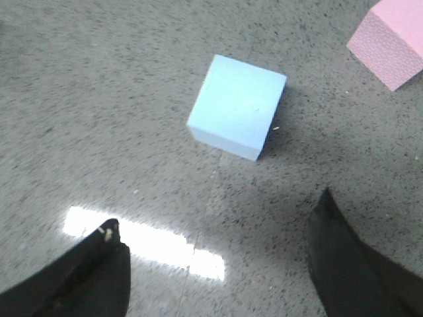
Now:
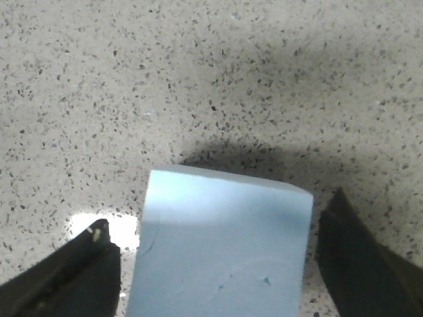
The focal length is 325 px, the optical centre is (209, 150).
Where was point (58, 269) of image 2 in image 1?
on the gripper
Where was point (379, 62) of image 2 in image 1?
[215, 42]
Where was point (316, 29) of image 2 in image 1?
[188, 20]
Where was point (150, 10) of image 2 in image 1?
out of view
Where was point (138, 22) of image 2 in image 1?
out of view
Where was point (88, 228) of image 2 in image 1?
on the gripper
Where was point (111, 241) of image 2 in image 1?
on the gripper
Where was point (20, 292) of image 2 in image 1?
on the gripper
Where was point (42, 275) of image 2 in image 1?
on the gripper
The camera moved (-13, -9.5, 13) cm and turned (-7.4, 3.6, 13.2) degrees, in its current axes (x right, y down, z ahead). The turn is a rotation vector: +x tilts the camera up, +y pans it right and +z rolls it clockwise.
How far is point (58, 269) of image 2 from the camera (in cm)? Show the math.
Same point in image 1: it moves with the camera, so can't triangulate
Depth by eye ~ 8.1 cm
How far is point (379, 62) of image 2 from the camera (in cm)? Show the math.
Same point in image 1: (215, 42)
Lens distortion: small
Without the rotation = (215, 42) rotated by (7.4, -3.6, -13.2) degrees = (163, -3)
Shift in x = 163 - 379 = -216 px
Pixels from centre = 163 - 209 = -46 px
Depth = (focal length * move right - pixels from centre * move ahead) / shift = (325 * (-13) - (-46) * 13) / (-216) = (-4225 - (-598)) / (-216) = -3627 / (-216) = 16.8 cm
